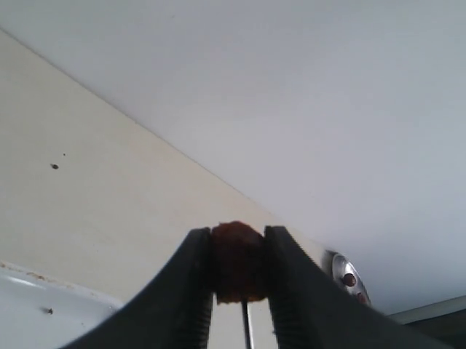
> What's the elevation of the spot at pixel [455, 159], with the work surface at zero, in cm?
29.2 cm.
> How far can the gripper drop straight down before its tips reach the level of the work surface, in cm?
18.9 cm.
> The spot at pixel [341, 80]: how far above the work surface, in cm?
21.9 cm.
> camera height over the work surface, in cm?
25.2 cm.
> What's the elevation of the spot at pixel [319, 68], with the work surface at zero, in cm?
20.8 cm.
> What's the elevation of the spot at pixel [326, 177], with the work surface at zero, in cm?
12.1 cm.
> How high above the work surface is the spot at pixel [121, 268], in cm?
0.0 cm.
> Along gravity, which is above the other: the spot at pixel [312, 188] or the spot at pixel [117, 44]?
The spot at pixel [312, 188].
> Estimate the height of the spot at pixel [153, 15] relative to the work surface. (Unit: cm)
11.5 cm.
